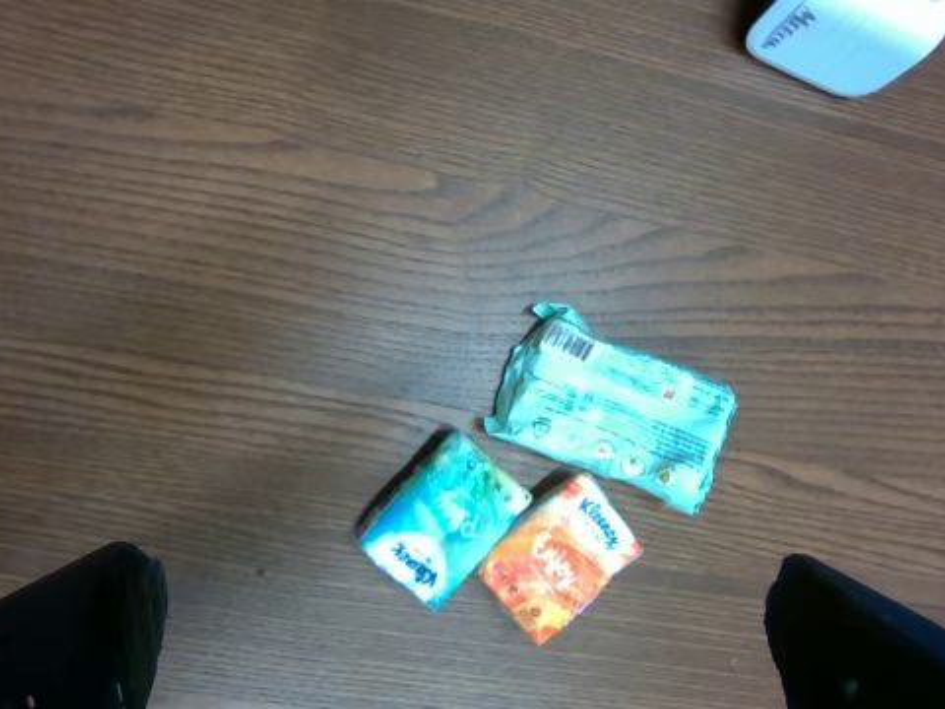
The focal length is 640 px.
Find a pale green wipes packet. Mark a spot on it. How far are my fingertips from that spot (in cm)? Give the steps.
Where the fingertips would meet: at (452, 582), depth ≈ 9.5 cm
Pale green wipes packet: at (603, 406), depth ≈ 32.9 cm
Ahead = object depth − fingertip depth = 32.9 − 9.5 = 23.4 cm
Right of the fingertips ≈ 7.5 cm
Down from the fingertips ≈ -0.8 cm
Straight-line distance = √(ahead² + right² + down²) = √(23.4² + 7.5² + (-0.8)²) = 24.6 cm
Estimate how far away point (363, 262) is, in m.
0.334
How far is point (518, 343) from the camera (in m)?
0.347
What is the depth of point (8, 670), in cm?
6.7
